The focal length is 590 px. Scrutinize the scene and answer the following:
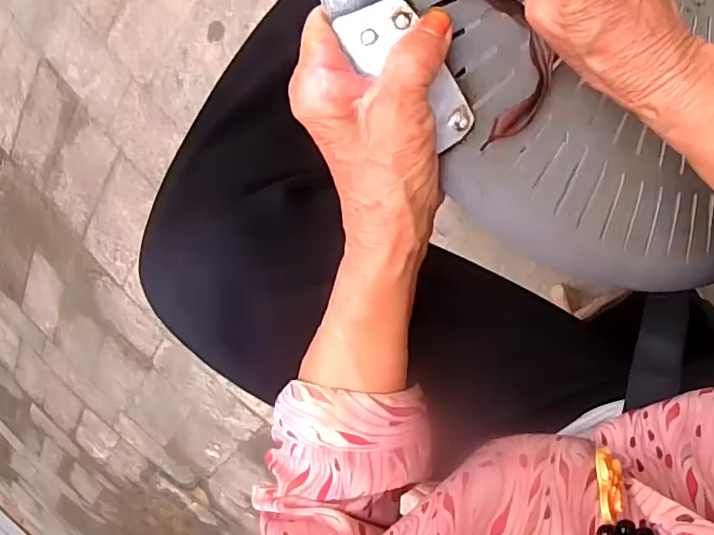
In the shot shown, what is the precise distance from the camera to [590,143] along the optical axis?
0.282 m

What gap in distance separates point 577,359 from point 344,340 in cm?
22.4

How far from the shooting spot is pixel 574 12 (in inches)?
8.36

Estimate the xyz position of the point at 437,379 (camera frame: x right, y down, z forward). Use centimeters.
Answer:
(5.5, 7.9, 41.2)

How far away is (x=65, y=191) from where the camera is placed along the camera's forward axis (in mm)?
932

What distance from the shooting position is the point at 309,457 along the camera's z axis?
300mm

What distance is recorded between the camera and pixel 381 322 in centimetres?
27.6

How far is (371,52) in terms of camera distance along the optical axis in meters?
0.249

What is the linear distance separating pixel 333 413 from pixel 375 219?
102 mm

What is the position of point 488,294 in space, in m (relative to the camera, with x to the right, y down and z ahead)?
(0.093, 0.019, 0.412)

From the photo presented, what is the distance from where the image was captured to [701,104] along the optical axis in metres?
0.213

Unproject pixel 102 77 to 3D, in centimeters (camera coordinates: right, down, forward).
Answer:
(-39.6, -26.2, 78.6)

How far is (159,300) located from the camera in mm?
317

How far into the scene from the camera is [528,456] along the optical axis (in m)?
0.271
